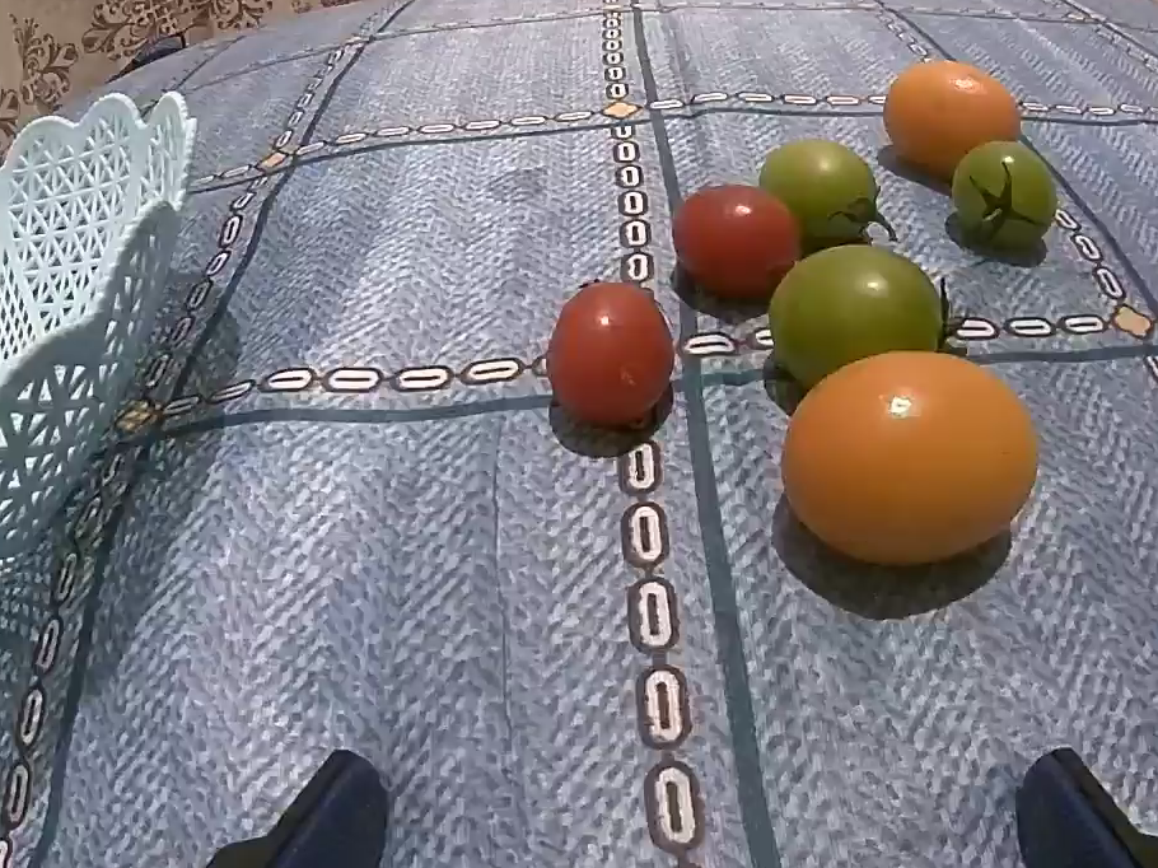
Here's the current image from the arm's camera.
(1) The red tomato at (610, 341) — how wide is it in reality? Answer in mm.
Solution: 24 mm.
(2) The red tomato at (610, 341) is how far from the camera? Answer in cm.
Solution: 14 cm.
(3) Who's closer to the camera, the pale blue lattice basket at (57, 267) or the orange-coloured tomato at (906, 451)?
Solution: The orange-coloured tomato.
